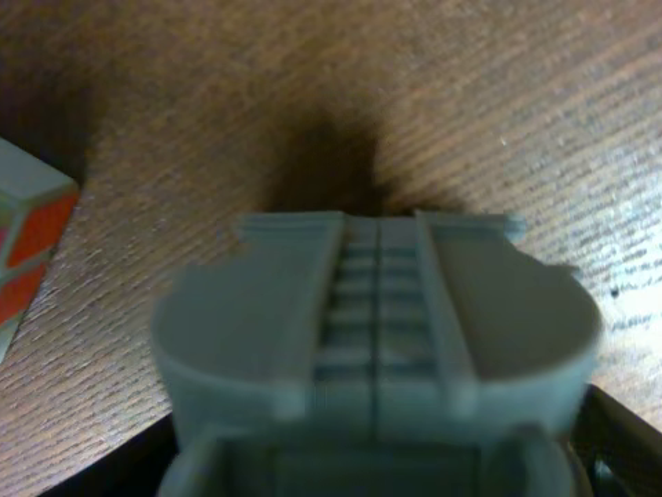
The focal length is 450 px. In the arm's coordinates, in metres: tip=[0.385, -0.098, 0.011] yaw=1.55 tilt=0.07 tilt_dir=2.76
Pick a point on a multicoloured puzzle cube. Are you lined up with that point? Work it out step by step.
Multicoloured puzzle cube: pixel (14, 195)
Spot straight below the gripper: (386, 355)
Offset right in the image ≈ -0.067 m
Offset up in the image ≈ 0.046 m
Image right, in the arm's axes = (cos(yaw), sin(yaw)) = (cos(1.55), sin(1.55)) = (0.021, 1.000)
Image up, in the arm's axes = (-sin(yaw), cos(yaw)) = (-1.000, 0.021)
Move = offset right × image right + offset up × image up = -0.067 × (0.021, 1.000) + 0.046 × (-1.000, 0.021) = (-0.047, -0.066) m
Target = tip + move = (0.385, -0.098) + (-0.047, -0.066) = (0.338, -0.164) m
Length of the move = √((-0.047)² + (-0.066)²) = 0.081 m
Lined up (within 0.02 m)? 0.081 ≥ 0.02, so no
